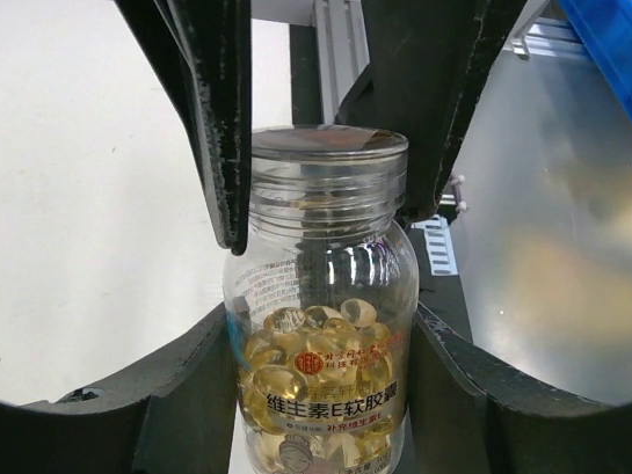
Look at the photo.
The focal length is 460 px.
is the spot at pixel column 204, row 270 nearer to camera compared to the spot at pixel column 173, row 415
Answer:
no
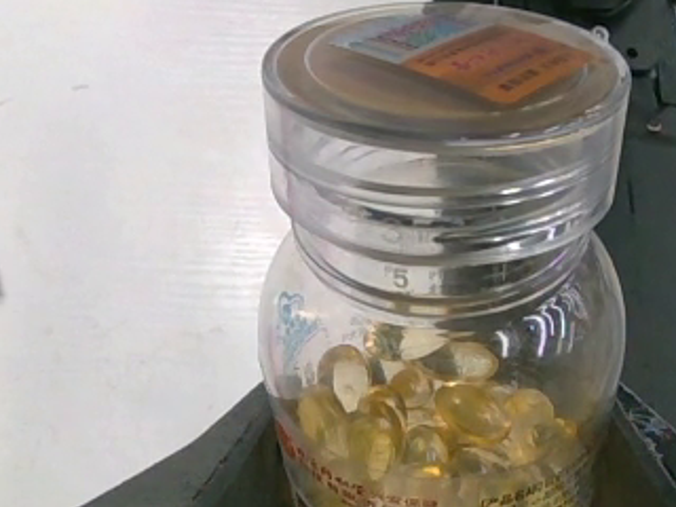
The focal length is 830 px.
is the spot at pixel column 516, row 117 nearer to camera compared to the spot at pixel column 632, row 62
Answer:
yes
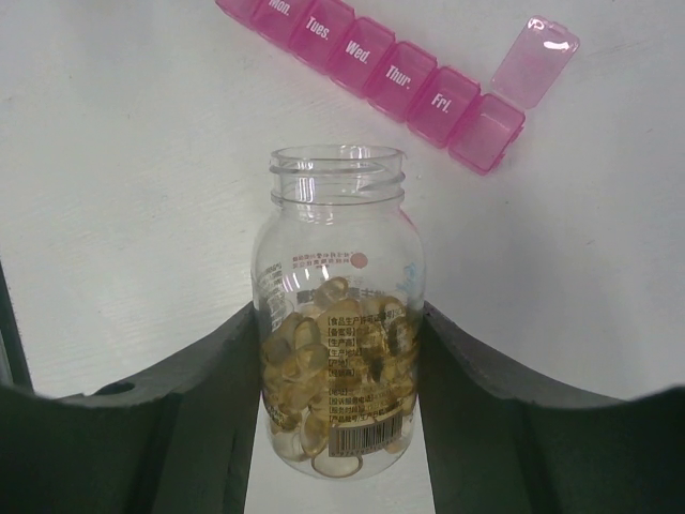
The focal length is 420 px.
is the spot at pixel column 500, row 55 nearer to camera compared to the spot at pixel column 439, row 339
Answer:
no
